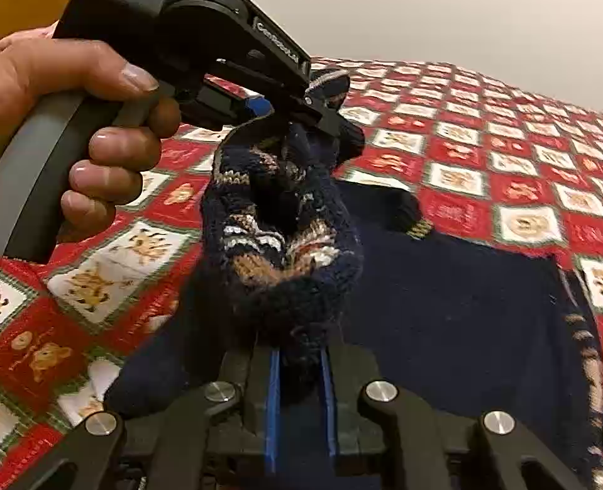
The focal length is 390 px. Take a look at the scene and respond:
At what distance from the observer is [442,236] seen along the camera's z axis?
13.90 inches

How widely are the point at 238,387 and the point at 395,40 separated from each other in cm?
195.5

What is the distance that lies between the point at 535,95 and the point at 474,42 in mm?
761

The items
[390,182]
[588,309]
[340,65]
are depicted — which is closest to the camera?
[588,309]

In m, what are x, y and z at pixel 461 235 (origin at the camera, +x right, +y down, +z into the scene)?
(0.172, -0.008, 0.390)

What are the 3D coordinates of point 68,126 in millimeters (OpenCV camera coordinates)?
(-95, -46, 131)

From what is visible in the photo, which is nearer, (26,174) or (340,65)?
(26,174)

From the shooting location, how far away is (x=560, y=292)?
27.0 centimetres

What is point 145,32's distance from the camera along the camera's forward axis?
13.1 cm

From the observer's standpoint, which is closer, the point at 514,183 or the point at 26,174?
the point at 26,174

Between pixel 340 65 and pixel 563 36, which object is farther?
pixel 563 36

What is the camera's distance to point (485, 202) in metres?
0.444

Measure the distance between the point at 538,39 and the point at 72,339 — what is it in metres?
2.163

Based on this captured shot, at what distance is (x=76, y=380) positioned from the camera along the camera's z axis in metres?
0.223

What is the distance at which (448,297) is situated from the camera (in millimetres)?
284

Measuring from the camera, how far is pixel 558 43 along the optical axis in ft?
4.807

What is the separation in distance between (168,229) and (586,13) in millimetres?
2204

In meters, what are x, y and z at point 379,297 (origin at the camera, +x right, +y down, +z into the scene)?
(0.059, 0.041, 0.289)

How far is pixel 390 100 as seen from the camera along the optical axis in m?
0.792

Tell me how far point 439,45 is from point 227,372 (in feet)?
6.508

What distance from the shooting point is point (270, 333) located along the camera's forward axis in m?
0.098

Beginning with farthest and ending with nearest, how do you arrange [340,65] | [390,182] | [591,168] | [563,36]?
[563,36] → [340,65] → [591,168] → [390,182]

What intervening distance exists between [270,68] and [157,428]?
0.540 ft
